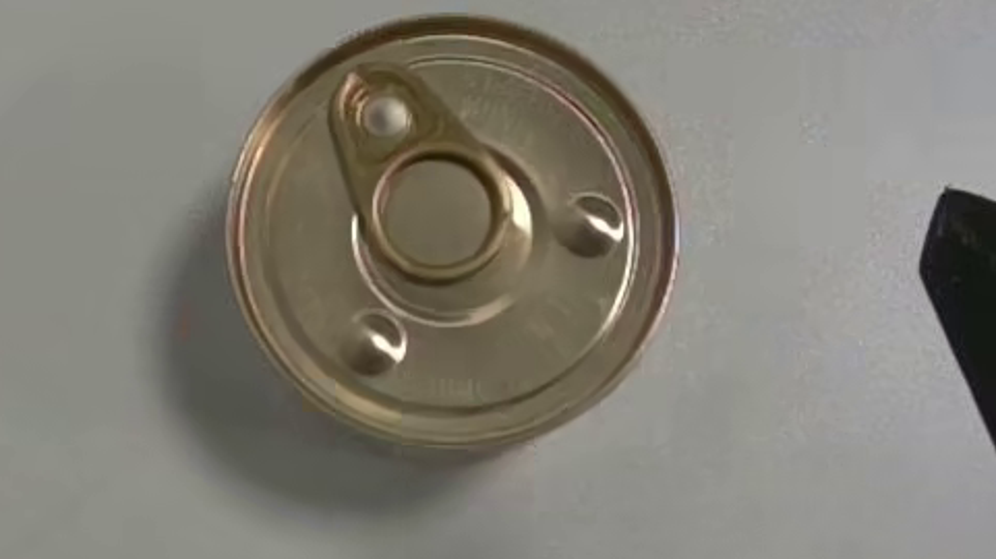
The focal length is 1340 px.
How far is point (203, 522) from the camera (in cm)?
22.4
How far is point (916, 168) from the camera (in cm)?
22.8
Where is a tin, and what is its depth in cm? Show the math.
Pixel: (450, 203)
Opposite edges: (257, 340), (645, 125)
Apparent size = √((645 − 257)² + (340 − 125)²) = 444 px
Real size ≈ 6.6 cm
Distance from the camera = focal length × real size ÷ apparent size = 1340 × 6.6 ÷ 444 = 19.9 cm
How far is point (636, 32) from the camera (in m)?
0.238
